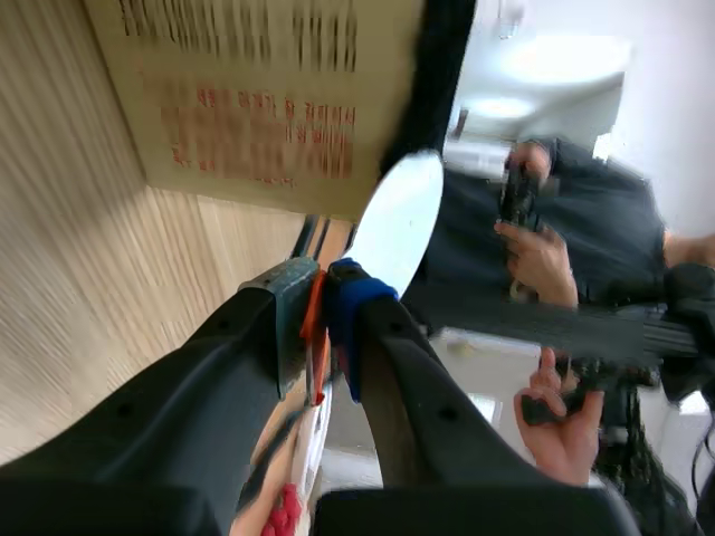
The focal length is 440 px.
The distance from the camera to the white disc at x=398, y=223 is 6.4 inches.
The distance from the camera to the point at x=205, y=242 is 9.6 inches.
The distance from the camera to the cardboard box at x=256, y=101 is 5.5 inches.
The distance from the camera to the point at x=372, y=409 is 3.6 inches.
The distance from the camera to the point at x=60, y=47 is 5.0 inches.
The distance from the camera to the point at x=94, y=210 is 6.1 inches.
